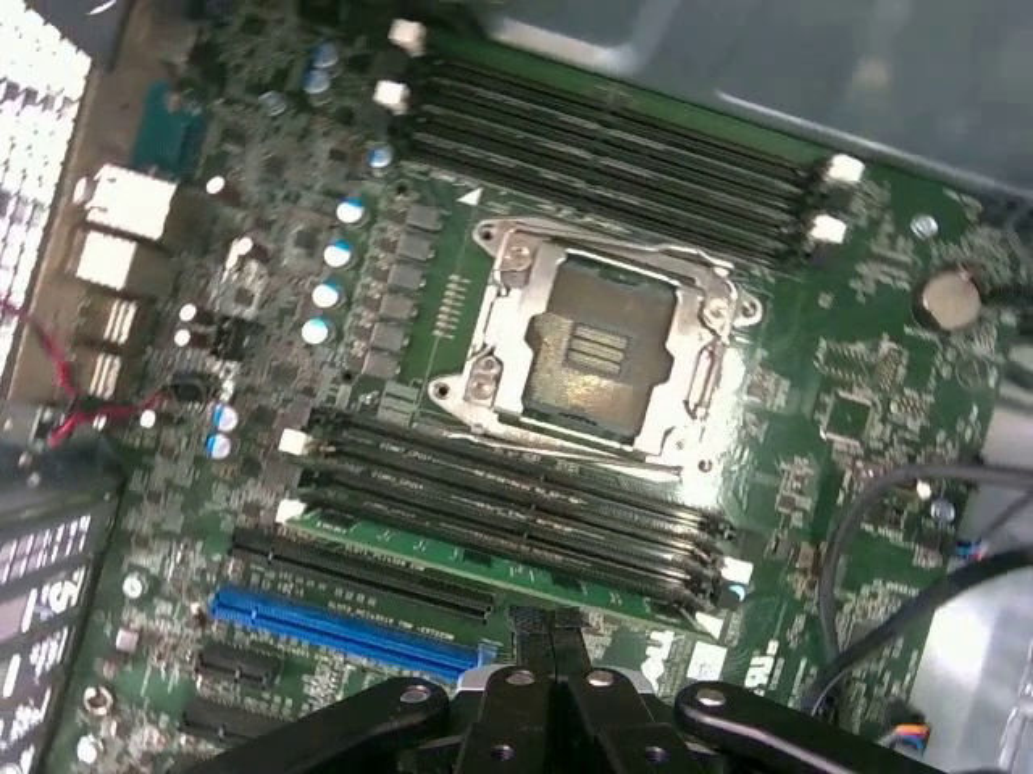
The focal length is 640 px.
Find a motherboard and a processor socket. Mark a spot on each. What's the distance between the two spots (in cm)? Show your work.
Motherboard: at (525, 329), depth ≈ 21.5 cm
Processor socket: at (601, 337), depth ≈ 21.9 cm
Difference in the image plane ≈ 2.6 cm
Depth difference = 21.9 - 21.5 = 0.4 cm
Total distance = √(difference in the image plane² + depth difference²) = √(2.6² + 0.4²) = 2.6 cm
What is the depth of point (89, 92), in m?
0.179
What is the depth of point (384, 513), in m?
0.219
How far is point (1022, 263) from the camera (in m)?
0.225
